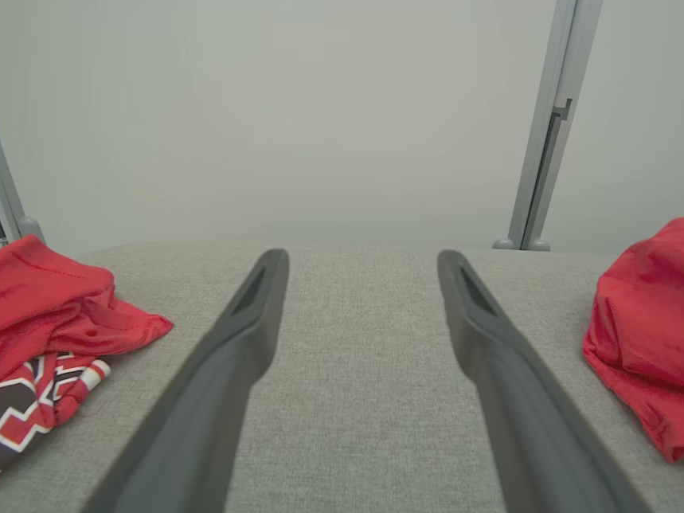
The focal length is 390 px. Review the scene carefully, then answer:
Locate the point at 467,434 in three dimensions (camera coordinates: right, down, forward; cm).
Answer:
(7.4, 10.4, 22.7)

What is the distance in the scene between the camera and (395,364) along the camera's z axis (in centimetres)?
27.7

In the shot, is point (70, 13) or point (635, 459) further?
point (70, 13)

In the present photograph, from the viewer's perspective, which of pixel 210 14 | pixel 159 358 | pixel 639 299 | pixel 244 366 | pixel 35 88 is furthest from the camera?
pixel 35 88

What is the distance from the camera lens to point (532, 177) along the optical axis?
26.32 inches

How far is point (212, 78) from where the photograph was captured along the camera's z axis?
647mm

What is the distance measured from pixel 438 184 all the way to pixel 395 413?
521 millimetres

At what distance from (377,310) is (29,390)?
23.2cm

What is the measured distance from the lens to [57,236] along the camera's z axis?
837 millimetres

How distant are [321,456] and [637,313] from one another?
22.2cm

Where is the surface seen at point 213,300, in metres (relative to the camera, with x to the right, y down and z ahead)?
(-0.112, 0.038, 0.353)

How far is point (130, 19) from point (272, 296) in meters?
0.725

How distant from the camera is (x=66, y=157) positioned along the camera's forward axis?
747 mm

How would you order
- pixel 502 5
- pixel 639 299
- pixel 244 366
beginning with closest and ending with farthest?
pixel 244 366, pixel 639 299, pixel 502 5

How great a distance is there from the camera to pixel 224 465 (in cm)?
6.8

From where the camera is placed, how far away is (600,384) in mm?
251

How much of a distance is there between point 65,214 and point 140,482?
924mm

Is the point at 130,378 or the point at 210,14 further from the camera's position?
the point at 210,14

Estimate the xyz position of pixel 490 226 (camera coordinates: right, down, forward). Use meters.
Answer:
(0.282, -0.057, 0.720)

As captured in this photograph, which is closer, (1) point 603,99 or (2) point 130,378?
(2) point 130,378

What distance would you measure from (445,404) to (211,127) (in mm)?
618

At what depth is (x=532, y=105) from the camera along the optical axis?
605 mm

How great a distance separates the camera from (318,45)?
602 millimetres
